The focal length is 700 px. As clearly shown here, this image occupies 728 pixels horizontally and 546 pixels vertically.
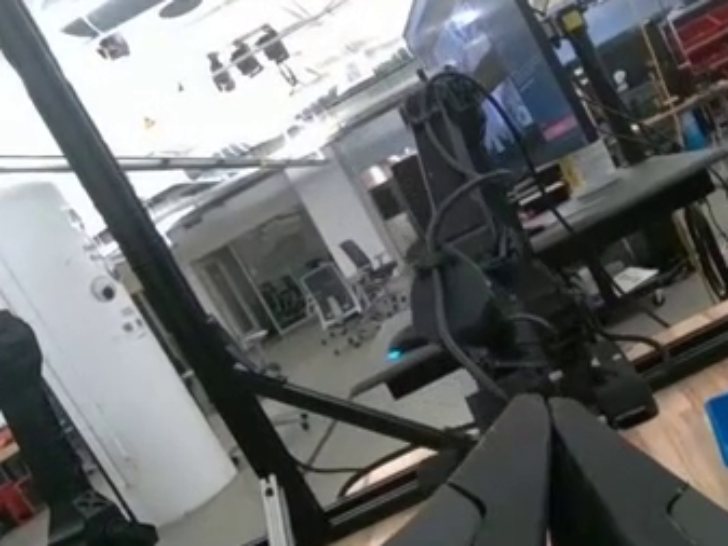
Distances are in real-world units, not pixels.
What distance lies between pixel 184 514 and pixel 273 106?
2.49m

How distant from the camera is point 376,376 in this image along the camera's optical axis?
1.25m

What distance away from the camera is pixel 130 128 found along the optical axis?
454.1cm

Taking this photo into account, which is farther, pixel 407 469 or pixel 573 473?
pixel 407 469

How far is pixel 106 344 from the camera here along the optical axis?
3914mm

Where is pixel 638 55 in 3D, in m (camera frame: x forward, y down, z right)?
(4.141, -1.352, 1.692)

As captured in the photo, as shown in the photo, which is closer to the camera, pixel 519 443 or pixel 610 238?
pixel 519 443

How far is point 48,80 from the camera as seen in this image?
77.1 cm

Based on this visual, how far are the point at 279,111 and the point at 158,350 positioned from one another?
1.68 meters

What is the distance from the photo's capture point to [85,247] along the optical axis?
12.948 ft

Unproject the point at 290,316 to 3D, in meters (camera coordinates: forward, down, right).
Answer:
(4.836, 0.295, -0.469)

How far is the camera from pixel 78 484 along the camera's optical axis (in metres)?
0.86

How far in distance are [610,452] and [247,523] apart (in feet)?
11.52

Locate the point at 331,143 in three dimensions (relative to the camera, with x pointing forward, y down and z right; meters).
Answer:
(4.684, -0.841, -0.187)

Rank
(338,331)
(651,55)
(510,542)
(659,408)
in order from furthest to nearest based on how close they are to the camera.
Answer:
(338,331), (651,55), (659,408), (510,542)

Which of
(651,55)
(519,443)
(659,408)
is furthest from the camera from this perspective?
(651,55)

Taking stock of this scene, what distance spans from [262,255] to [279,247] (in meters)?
0.12

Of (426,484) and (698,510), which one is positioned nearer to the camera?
(698,510)

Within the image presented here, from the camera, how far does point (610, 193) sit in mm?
1275

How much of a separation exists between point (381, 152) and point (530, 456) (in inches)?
184.58

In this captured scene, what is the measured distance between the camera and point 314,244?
4.71m

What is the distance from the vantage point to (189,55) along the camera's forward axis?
450.6cm

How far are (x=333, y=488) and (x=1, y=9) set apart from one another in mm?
648
